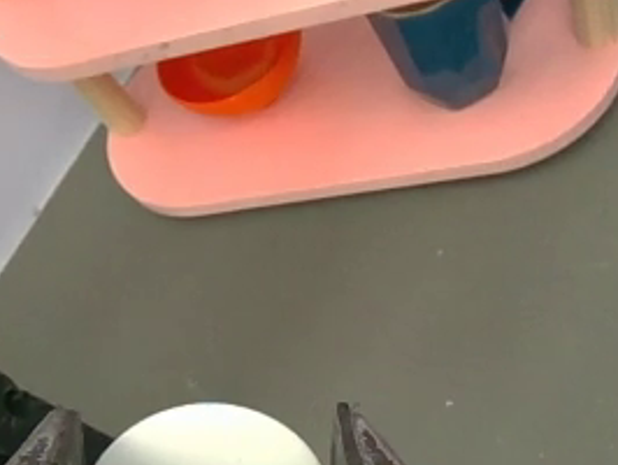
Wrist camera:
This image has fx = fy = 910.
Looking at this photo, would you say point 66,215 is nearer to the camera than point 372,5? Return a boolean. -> false
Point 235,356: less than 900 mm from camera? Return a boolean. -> true
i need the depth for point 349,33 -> roughly 705 mm
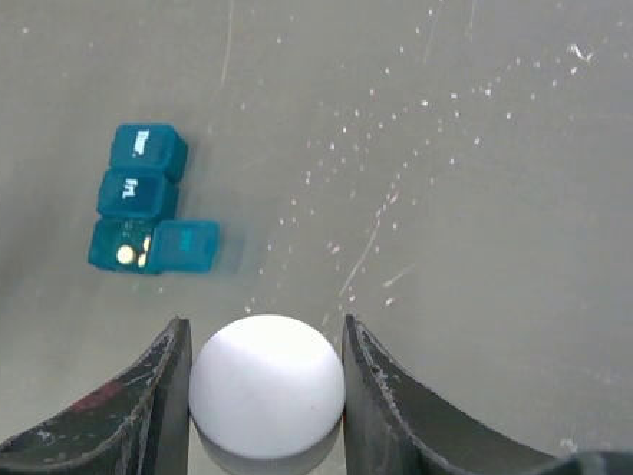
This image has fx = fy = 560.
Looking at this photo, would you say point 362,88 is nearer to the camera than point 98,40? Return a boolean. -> true
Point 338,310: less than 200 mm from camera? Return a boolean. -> false
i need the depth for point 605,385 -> roughly 255 mm
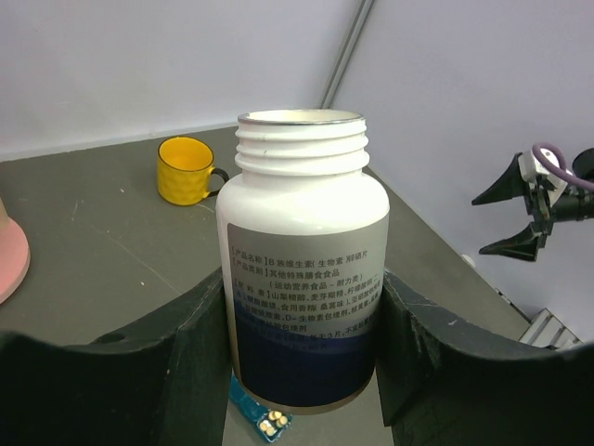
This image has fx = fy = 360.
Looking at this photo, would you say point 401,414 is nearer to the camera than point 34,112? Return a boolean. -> true
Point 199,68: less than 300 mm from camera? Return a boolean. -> false
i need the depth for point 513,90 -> roughly 667 mm
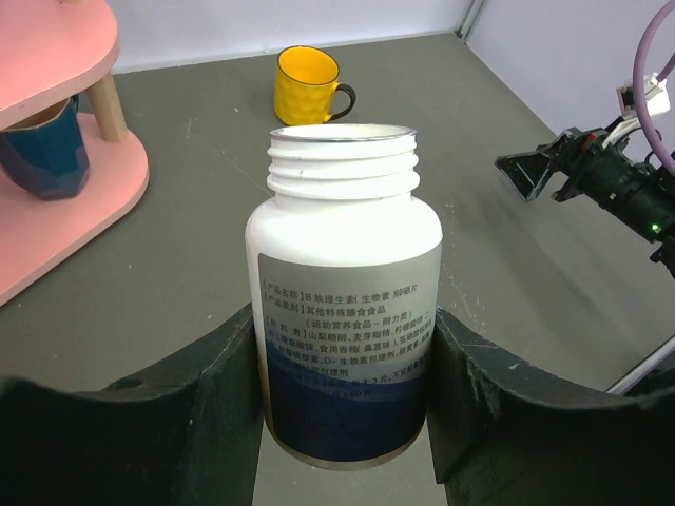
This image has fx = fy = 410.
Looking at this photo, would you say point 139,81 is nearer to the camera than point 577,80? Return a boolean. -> true
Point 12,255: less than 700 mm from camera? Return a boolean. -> true
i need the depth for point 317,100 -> roughly 580 mm
